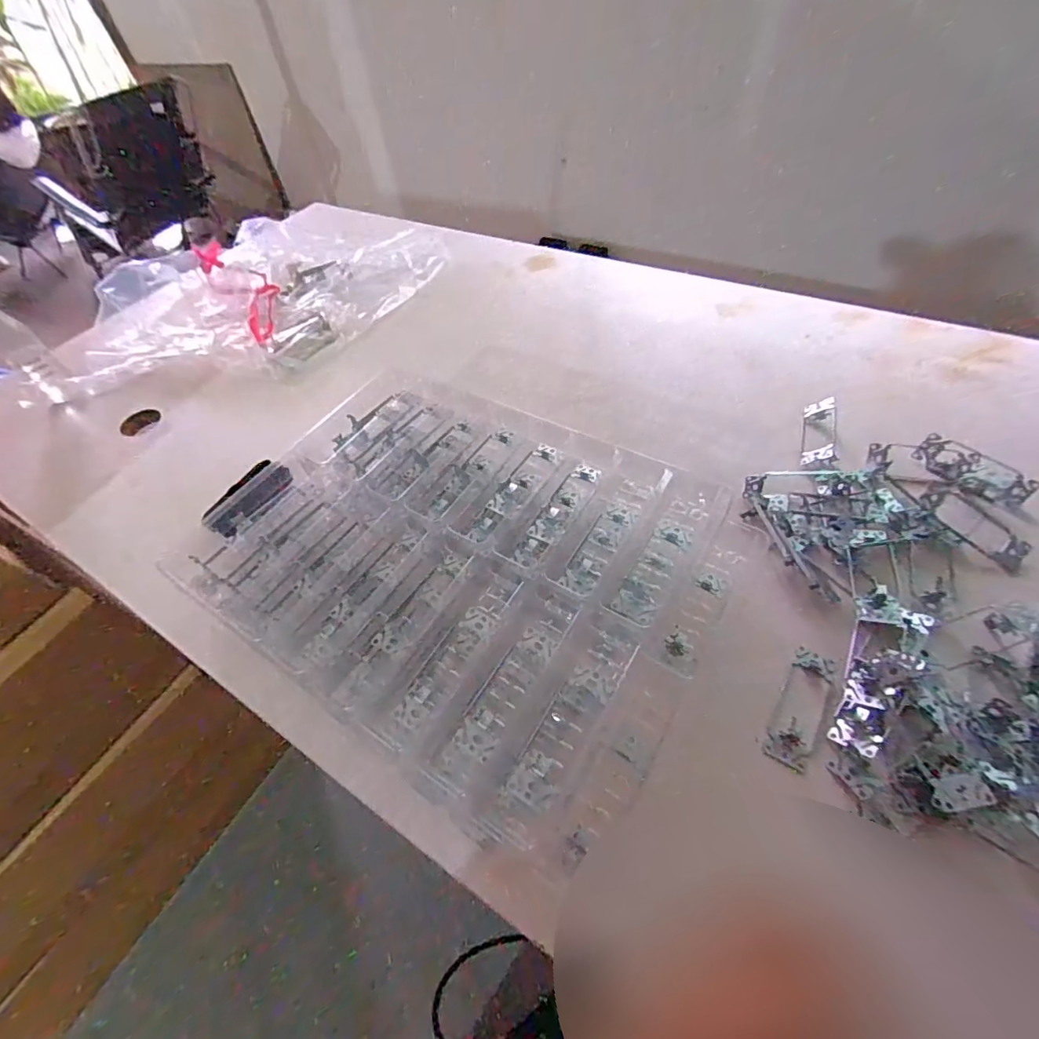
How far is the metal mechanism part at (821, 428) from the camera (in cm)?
58.2
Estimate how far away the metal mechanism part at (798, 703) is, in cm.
41.3
